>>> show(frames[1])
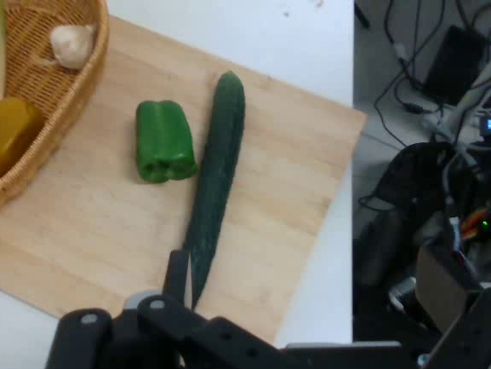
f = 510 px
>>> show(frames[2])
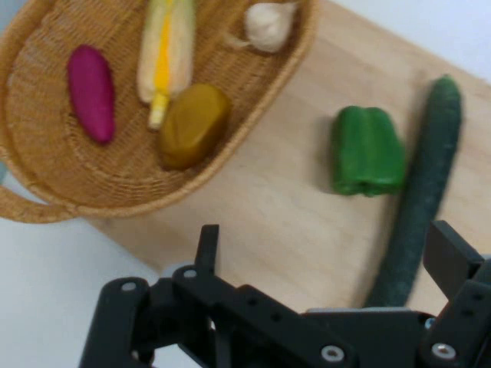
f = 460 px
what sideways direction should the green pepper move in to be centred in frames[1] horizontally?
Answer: right
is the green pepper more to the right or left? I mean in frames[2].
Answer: right
